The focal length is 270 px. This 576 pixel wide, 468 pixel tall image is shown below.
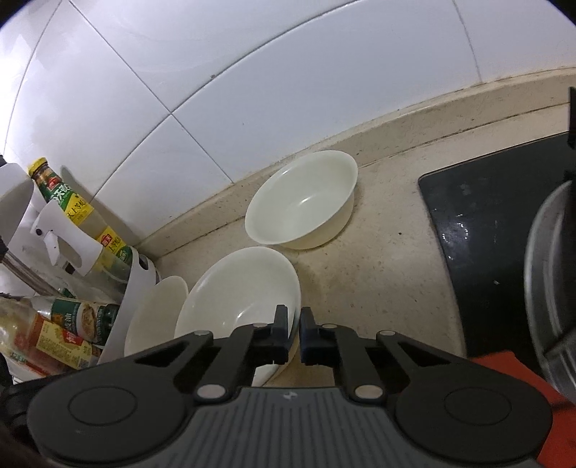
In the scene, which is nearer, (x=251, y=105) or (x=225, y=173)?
(x=251, y=105)

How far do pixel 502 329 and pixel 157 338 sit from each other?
32.9 cm

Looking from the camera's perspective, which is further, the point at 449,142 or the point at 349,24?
the point at 449,142

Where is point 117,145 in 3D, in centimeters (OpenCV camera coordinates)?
(-23.9, -14.5, 29.5)

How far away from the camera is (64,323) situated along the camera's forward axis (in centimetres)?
25.8

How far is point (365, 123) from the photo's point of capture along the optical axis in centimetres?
26.0

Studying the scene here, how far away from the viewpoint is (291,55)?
212mm

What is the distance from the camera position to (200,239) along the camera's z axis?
0.399 m

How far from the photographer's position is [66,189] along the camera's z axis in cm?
29.5

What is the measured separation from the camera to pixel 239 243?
0.329 m

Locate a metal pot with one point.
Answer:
(547, 274)

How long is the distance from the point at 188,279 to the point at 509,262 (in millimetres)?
360

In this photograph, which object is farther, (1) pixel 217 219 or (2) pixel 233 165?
(1) pixel 217 219

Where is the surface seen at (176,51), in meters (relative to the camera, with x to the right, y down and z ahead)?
(-0.119, -0.209, 0.205)

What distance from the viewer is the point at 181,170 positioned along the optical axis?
32.7 cm

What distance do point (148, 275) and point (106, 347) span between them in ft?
0.435

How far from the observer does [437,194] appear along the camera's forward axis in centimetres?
20.0

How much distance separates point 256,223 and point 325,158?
95 millimetres
